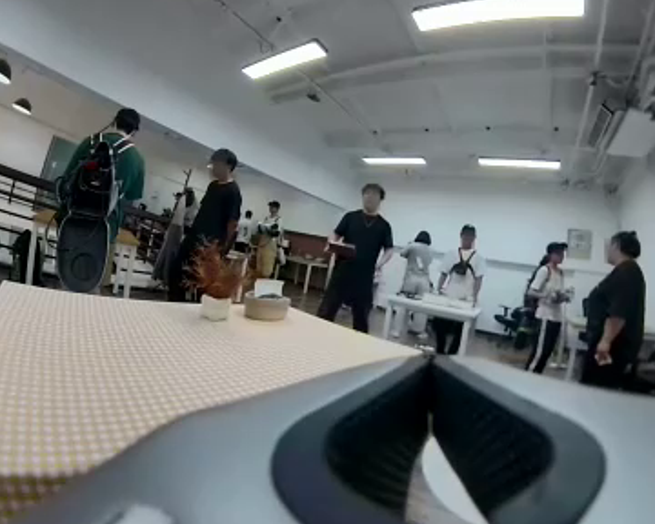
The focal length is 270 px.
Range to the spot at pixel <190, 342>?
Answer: Depth: 0.78 m.
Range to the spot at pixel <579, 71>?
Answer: Depth: 1.53 m.
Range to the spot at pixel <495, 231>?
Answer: Depth: 4.35 m.
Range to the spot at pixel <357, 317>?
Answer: Depth: 2.76 m.
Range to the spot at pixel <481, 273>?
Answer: Depth: 2.69 m.
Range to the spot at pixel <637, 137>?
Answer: Depth: 1.47 m.
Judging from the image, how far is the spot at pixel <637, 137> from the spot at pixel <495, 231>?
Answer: Close to 2.98 m.
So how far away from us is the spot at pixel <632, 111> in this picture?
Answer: I'd estimate 1.25 m.
